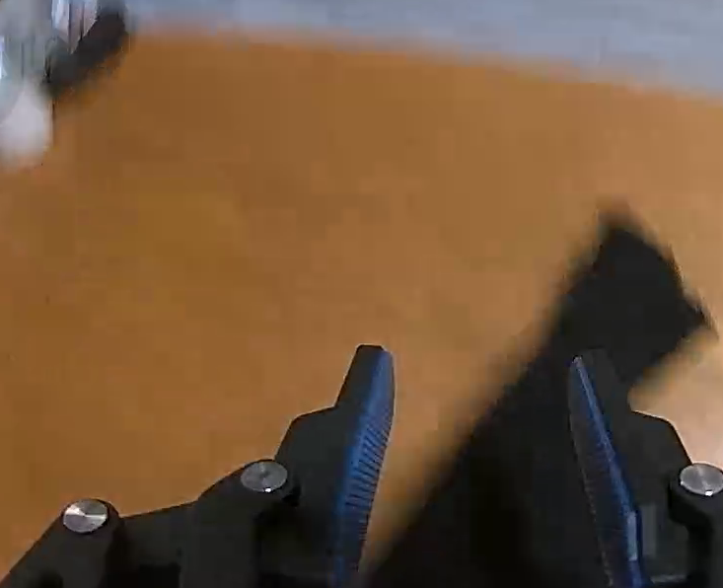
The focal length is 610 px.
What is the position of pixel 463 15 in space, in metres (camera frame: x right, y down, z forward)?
(0.189, -0.544, 1.096)

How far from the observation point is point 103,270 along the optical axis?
32.7cm

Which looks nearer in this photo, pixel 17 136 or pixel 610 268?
pixel 610 268

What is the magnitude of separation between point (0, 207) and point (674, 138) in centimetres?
43.6

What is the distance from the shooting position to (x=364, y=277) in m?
0.28

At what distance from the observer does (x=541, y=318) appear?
24.8 centimetres

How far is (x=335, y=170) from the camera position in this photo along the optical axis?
1.049 ft

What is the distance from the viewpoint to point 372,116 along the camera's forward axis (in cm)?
33.3

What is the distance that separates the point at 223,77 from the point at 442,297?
231mm

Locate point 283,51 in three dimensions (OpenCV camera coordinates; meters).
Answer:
(-0.056, -0.159, 0.384)

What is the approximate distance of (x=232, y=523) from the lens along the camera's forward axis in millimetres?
74

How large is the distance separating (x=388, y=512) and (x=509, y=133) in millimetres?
196

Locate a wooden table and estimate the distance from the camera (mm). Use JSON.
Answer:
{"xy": [273, 226], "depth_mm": 311}

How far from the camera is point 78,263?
333mm

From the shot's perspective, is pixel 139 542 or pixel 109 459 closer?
pixel 139 542

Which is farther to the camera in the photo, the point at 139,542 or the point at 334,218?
the point at 334,218

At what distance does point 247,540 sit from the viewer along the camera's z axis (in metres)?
0.07
